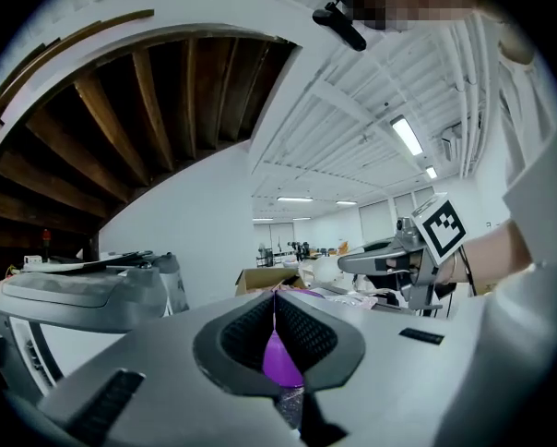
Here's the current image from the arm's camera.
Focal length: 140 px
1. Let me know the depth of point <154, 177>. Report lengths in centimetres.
approx. 109.5 centimetres
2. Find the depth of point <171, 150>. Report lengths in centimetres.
approx. 102.0 centimetres
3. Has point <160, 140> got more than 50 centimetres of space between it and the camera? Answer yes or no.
yes
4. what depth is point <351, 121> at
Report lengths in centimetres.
approx. 158.2 centimetres
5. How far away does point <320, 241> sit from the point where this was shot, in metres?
approx. 5.175 metres
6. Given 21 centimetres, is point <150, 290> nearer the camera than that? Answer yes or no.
no
